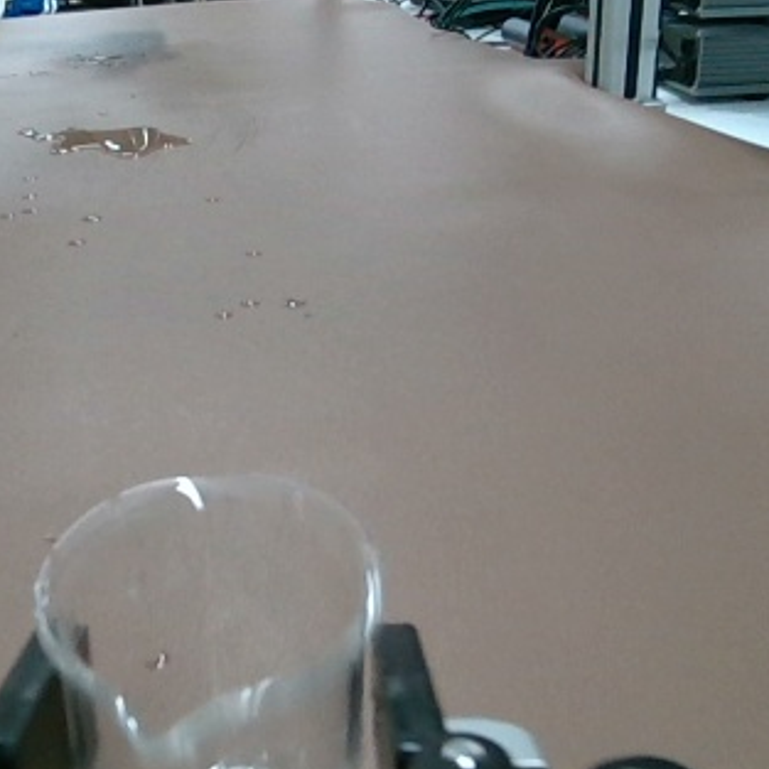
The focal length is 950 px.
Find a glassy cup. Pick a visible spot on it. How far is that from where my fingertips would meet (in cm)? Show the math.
Where the fingertips would meet: at (228, 664), depth: about 16.4 cm
Glassy cup: at (205, 608), depth: about 16.3 cm
Forward = object depth - fingertip depth = 16.3 - 16.4 = -0.1 cm
Right of the fingertips: about -0.4 cm
Down from the fingertips: about -1.0 cm
Straight-line distance = sqrt(forward^2 + right^2 + down^2) = sqrt((-0.1)^2 + (-0.4)^2 + (-1.0)^2) = 1.1 cm
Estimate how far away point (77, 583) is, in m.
0.151
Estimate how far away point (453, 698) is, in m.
0.206
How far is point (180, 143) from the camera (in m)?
0.715
